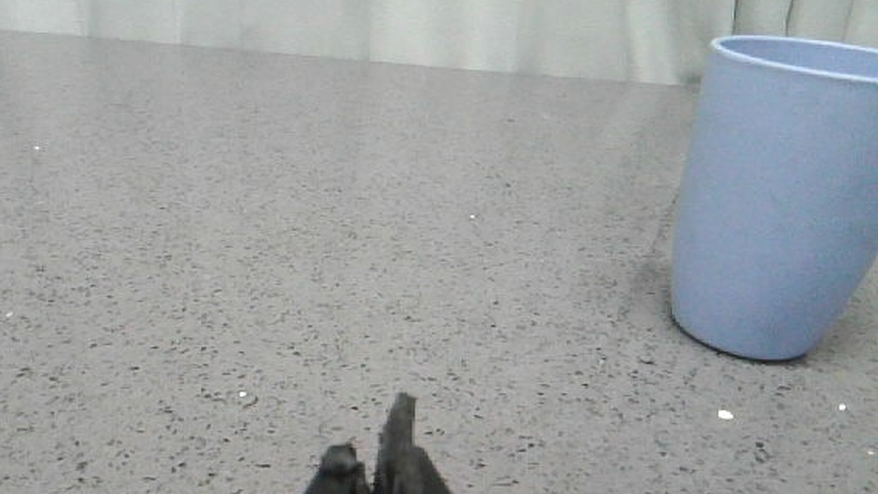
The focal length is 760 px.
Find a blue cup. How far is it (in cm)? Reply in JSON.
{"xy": [776, 231], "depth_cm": 25.5}
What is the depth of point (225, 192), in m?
0.402
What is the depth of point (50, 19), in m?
0.731
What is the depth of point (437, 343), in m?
0.282
